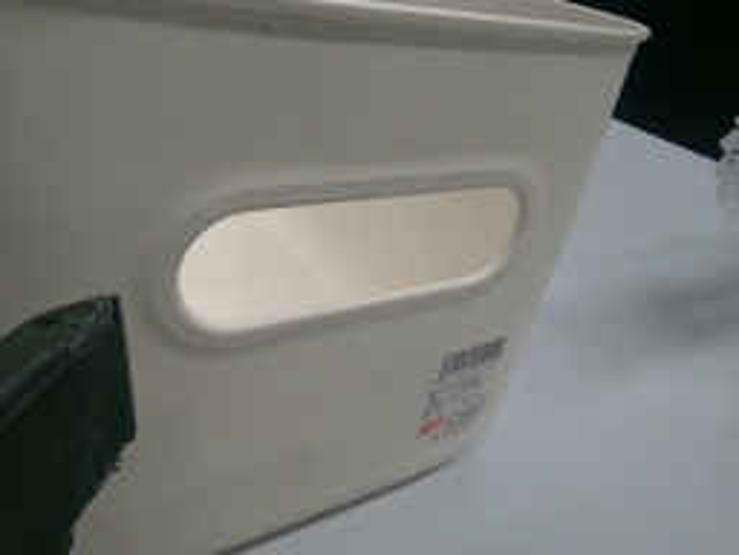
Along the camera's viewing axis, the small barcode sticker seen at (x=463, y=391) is 202 mm out.
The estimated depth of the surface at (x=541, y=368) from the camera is 287 mm.
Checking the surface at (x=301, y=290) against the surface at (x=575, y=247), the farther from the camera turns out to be the surface at (x=575, y=247).
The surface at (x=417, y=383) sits 186 mm from the camera.
